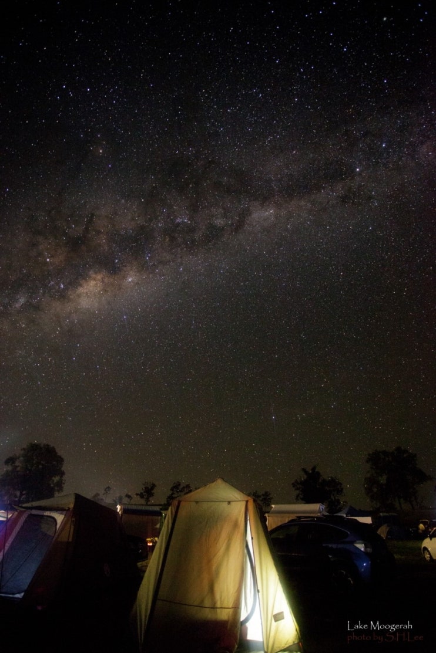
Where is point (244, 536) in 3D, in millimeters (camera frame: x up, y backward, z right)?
(-3278, -5710, 416)

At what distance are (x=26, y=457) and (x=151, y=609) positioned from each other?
255 ft

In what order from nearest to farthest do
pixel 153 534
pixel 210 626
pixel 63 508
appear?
pixel 210 626 → pixel 63 508 → pixel 153 534

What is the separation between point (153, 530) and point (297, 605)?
26903 mm

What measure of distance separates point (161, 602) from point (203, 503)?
4.87ft

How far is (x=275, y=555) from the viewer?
577 centimetres

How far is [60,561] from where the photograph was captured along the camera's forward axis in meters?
7.30

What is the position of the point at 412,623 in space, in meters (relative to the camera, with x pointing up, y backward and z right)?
(-5.00, -6.15, 3.26)

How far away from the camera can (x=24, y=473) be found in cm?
6968

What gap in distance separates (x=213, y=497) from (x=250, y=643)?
6.45 feet

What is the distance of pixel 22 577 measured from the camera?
25.8ft

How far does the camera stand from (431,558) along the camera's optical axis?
14.6 meters

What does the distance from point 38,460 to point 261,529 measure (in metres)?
78.4

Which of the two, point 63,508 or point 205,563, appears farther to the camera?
point 63,508

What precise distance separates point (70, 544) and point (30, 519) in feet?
4.94

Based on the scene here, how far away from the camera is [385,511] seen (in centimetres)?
6411

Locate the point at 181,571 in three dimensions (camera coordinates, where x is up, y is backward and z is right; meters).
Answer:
(-3.84, -5.73, -0.57)

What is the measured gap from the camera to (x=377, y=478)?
68308 millimetres

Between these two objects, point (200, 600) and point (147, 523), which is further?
point (147, 523)

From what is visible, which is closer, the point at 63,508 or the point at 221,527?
the point at 221,527

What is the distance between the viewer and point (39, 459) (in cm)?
7180

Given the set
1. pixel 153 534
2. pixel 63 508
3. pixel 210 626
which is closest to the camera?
pixel 210 626

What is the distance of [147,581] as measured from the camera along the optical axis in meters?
5.88
